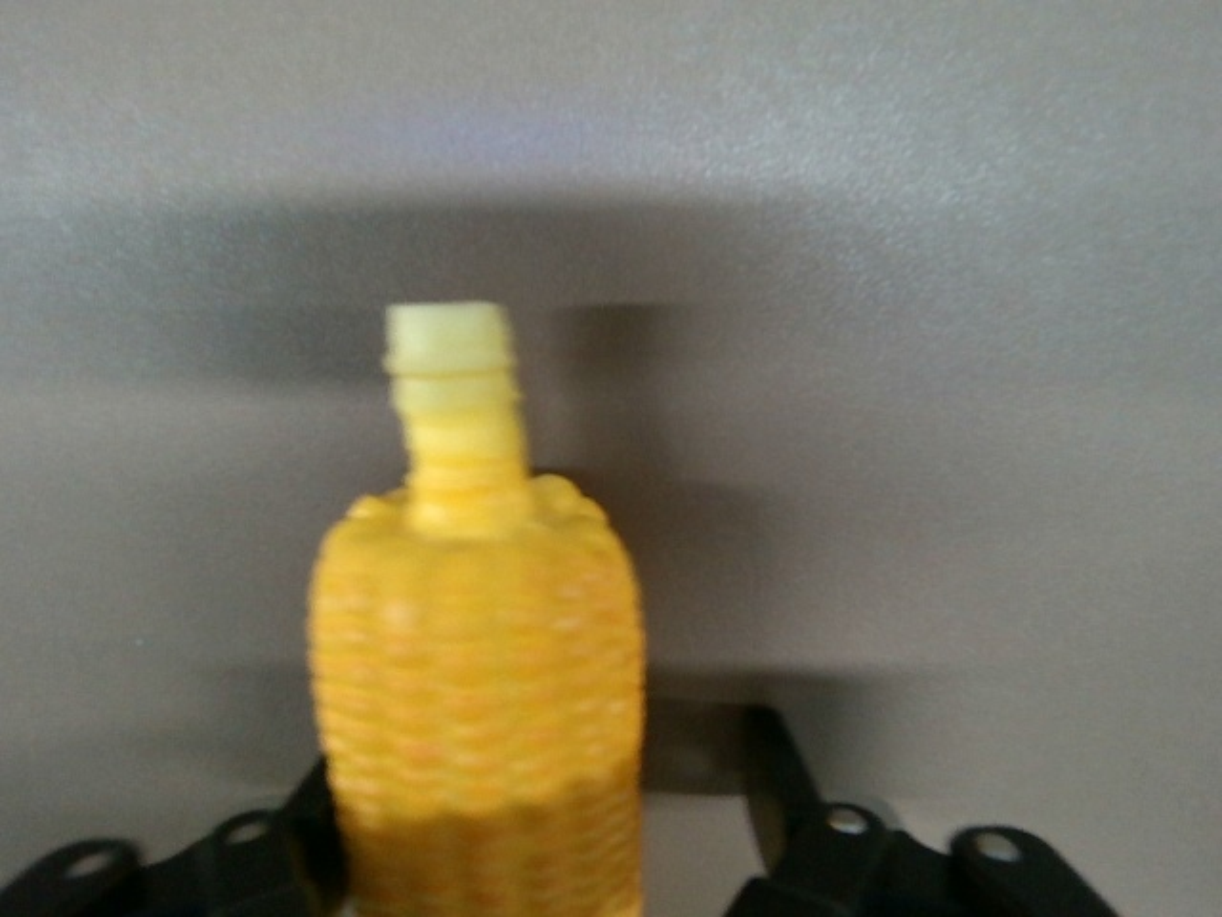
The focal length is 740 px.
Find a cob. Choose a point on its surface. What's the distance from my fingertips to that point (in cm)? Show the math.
Where the fingertips would meet: at (567, 730), depth: about 16.4 cm
Cob: at (480, 709), depth: about 10.0 cm
Ahead = object depth - fingertip depth = 10.0 - 16.4 = -6.4 cm
Right of the fingertips: about -0.8 cm
Down from the fingertips: about -2.6 cm
Straight-line distance = sqrt(ahead^2 + right^2 + down^2) = sqrt((-6.4)^2 + (-0.8)^2 + (-2.6)^2) = 7.0 cm
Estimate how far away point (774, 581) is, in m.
0.137
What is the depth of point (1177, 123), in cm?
11.1
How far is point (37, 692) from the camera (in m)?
0.155
